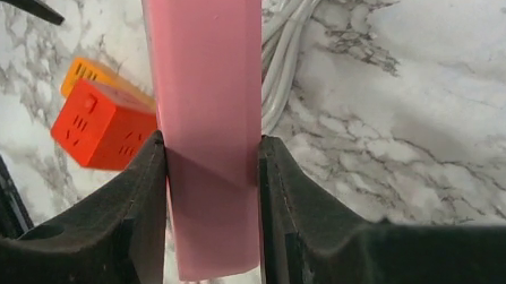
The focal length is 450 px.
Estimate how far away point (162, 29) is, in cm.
11.7
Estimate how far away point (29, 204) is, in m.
0.526
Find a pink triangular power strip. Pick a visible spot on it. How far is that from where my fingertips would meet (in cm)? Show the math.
Where the fingertips would meet: at (223, 146), depth ≈ 14.9 cm
Pink triangular power strip: at (197, 40), depth ≈ 11.9 cm
Ahead = object depth - fingertip depth = 11.9 - 14.9 = -3.0 cm
Right of the fingertips ≈ -0.6 cm
Down from the fingertips ≈ -3.2 cm
Distance = √(ahead² + right² + down²) = √((-3.0)² + (-0.6)² + (-3.2)²) = 4.4 cm
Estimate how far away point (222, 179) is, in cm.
14.1
